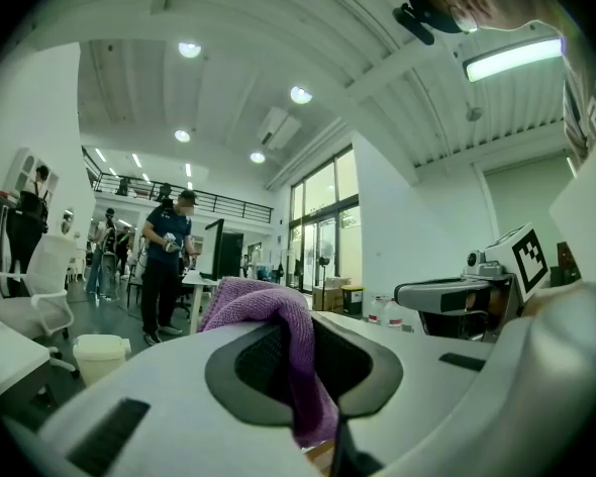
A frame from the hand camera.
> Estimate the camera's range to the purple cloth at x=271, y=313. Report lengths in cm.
8.9 centimetres
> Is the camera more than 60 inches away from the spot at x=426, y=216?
Yes
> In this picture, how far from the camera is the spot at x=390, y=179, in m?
2.724 metres
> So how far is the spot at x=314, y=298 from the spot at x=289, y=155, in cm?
531.5 centimetres
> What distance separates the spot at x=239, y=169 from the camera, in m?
6.053 metres
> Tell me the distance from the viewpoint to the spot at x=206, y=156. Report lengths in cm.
519.3 centimetres
